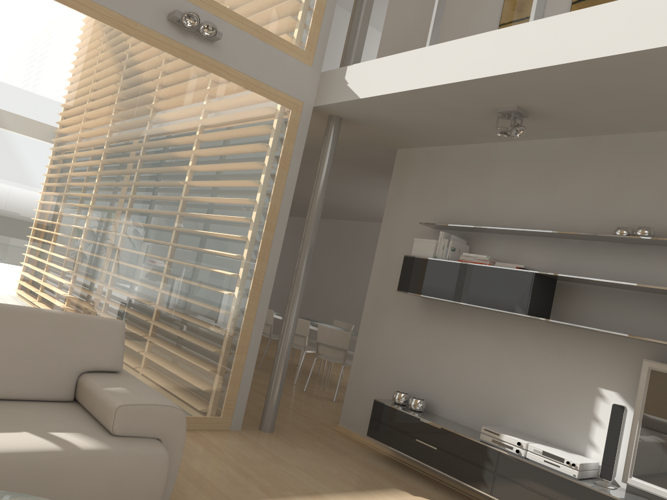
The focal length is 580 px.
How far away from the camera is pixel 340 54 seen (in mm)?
8686

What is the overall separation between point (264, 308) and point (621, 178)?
277 cm

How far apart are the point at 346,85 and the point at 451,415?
2694mm

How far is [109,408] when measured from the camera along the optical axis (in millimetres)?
2538

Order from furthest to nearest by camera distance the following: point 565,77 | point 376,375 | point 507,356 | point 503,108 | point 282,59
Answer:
point 376,375, point 282,59, point 507,356, point 503,108, point 565,77

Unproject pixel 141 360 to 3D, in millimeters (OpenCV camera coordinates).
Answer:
(-1342, 772, 4041)

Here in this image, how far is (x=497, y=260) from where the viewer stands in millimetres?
4286

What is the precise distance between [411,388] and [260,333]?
134cm

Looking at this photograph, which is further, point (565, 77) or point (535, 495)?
point (535, 495)

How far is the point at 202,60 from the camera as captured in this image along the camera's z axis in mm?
4141

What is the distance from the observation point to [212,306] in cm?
436

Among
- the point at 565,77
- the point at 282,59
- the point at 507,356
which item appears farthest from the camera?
the point at 282,59

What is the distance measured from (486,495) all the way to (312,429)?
5.93 feet

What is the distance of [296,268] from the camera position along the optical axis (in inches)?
190

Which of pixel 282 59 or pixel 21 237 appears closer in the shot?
pixel 21 237

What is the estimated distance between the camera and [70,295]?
370cm

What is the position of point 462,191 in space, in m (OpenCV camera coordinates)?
(1.08, -0.49, 4.84)

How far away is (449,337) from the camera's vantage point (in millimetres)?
4632

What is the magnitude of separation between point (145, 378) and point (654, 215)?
356 cm

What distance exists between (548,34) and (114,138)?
8.99 ft

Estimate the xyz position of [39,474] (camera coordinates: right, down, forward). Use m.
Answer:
(-1.11, 0.85, 2.18)

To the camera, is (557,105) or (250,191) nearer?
(557,105)

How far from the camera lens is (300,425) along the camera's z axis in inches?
205
